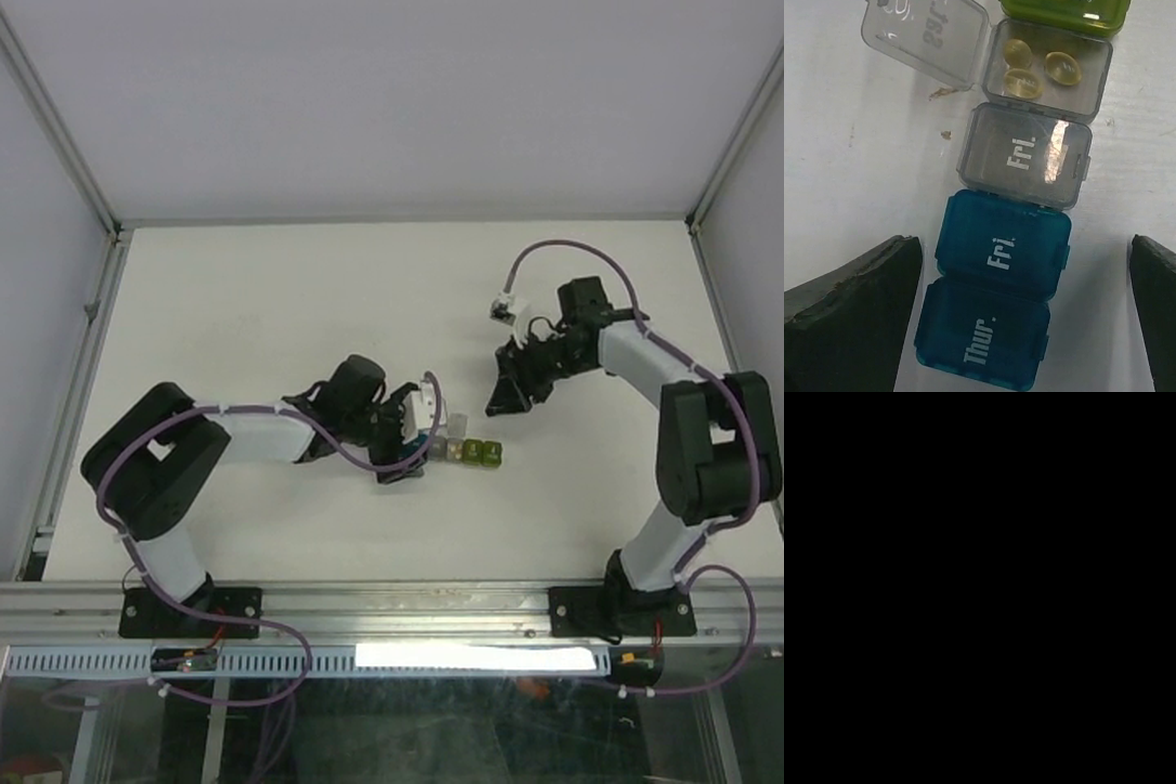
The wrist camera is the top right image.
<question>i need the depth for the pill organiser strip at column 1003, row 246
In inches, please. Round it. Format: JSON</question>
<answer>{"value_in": 5}</answer>
